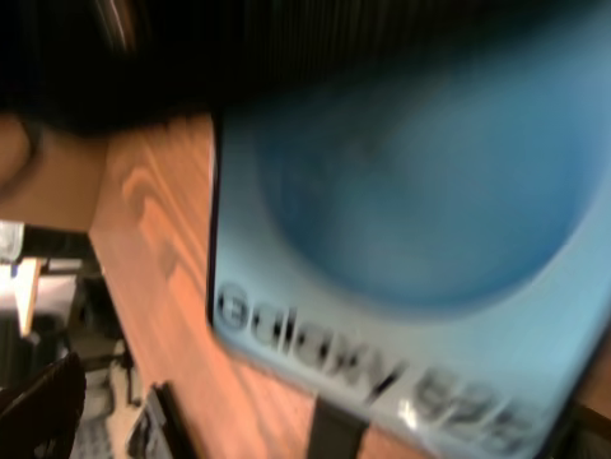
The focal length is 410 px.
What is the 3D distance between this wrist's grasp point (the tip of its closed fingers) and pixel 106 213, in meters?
0.629

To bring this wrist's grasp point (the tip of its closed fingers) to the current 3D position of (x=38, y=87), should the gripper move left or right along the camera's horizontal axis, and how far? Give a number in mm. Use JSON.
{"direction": "left", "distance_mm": 34}

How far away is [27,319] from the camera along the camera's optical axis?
1851 mm

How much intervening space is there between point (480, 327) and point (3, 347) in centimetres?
268.3

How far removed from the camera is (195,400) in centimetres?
38.9

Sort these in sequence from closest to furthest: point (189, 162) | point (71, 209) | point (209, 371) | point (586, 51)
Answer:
point (586, 51)
point (209, 371)
point (189, 162)
point (71, 209)

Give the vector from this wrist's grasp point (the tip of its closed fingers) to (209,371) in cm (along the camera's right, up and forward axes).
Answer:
(-8.2, -9.5, 27.7)

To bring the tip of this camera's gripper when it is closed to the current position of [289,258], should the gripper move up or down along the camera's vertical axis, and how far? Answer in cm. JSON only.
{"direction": "up", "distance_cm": 2.9}

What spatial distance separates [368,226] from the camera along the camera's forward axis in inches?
2.83

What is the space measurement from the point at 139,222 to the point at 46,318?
7.122 feet

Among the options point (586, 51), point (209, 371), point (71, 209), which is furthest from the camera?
point (71, 209)

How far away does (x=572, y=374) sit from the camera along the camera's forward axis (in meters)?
0.063

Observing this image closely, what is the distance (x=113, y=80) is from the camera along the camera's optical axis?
0.058m

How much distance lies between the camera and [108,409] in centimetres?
245.3

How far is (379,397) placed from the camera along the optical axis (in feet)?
0.262

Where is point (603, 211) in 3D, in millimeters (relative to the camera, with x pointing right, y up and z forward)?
(40, 2, 57)

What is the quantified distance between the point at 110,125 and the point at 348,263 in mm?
45

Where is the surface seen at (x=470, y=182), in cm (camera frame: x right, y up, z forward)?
(2.5, 0.7, 6.3)

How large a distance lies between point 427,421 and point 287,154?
0.181 ft

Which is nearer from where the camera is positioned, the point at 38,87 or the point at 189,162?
the point at 38,87

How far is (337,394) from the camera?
0.277 ft

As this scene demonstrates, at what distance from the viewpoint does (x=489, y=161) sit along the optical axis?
6.2 centimetres

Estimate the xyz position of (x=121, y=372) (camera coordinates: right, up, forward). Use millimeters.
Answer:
(-1099, -856, 2403)

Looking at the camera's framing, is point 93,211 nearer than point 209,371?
No

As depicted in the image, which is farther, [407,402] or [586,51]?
[407,402]

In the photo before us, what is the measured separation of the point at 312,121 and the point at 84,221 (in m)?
0.724
